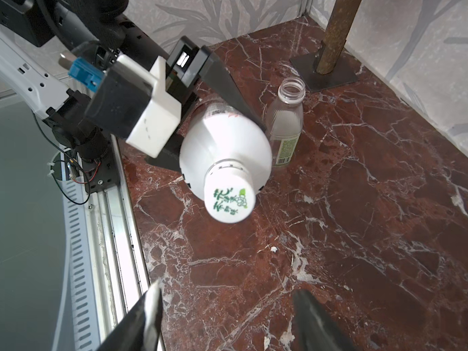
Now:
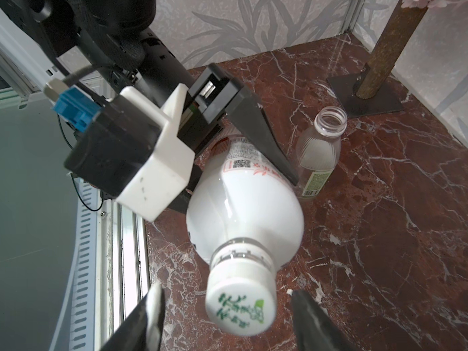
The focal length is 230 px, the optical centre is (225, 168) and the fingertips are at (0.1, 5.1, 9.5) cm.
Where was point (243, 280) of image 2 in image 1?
[229, 178]
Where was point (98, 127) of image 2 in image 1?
[109, 80]
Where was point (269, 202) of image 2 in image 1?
[243, 136]
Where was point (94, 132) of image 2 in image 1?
[107, 84]
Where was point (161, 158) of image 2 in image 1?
[158, 103]
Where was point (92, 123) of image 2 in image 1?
[104, 78]
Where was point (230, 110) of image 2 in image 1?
[204, 73]
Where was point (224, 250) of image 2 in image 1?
[213, 169]
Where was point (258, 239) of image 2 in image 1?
[237, 159]
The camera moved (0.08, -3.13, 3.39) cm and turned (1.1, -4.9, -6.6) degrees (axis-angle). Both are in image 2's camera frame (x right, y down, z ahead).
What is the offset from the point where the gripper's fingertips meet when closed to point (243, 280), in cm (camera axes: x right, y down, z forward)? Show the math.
In image 1: (229, 178)
Lens distortion: small
Corrected for the turn = (229, 178) rotated by (-1.1, 4.9, 6.6) degrees = (247, 184)
Shift in y = 184 - 280 = -96 px
Pixels from centre = 184 - 168 = 16 px
Depth = (focal length × move down - pixels from centre × move ahead) / shift = (230 × (-3.13) - 16 × 3.39) / (-96) = (-719.9 - 54.24) / (-96) = -774.14 / (-96) = 8.1 cm
Right of the camera ≈ 0.6 cm
Down from the camera ≈ 3.7 cm
Offset = (right, down, depth) - fingertips = (0.6, 3.7, 8.1) - (0.1, 5.1, 9.5) = (0.5, -1.4, -1.4) cm
Between the fingers? no
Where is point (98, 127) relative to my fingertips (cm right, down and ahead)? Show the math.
In image 1: (109, 80)
Lens distortion: small, but non-square pixels can throw off triangulation
Depth ≈ 8.8 cm
Right of the camera ≈ -4.9 cm
Down from the camera ≈ -1.4 cm
Offset = (right, down, depth) - fingertips = (-4.9, -1.4, 8.8) - (0.1, 5.1, 9.5) = (-5.0, -6.5, -0.7) cm
Between the fingers? no
